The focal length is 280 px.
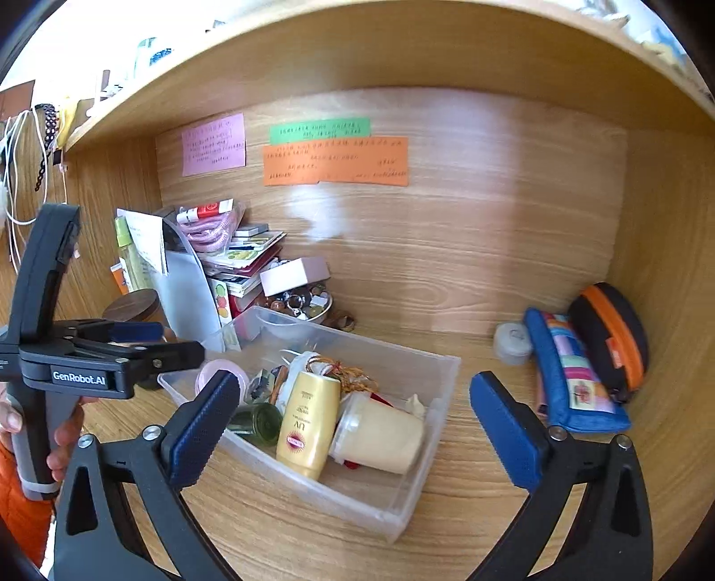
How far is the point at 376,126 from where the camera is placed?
0.296 metres

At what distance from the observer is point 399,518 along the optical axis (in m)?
0.119

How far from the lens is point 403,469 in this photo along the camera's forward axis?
18.8 centimetres

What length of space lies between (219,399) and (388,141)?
0.329 m

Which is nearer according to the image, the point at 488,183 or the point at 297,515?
the point at 297,515

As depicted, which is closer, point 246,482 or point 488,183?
point 246,482

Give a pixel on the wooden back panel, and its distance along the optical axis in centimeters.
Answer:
(491, 214), 31.0 centimeters

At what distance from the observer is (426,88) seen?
0.829 feet

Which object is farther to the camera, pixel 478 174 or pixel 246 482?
pixel 478 174

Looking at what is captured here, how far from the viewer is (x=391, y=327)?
420 millimetres

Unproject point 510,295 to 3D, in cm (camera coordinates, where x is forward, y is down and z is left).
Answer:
(34.9, -0.2, -22.4)

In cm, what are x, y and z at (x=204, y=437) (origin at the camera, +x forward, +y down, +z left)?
(7.2, 4.5, 4.8)

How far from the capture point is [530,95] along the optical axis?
0.682 feet

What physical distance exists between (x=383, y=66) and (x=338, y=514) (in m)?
0.387

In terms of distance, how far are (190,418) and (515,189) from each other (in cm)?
37.5

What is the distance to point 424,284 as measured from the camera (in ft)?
1.248

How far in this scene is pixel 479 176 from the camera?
11.52 inches

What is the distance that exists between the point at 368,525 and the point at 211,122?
54.2 centimetres
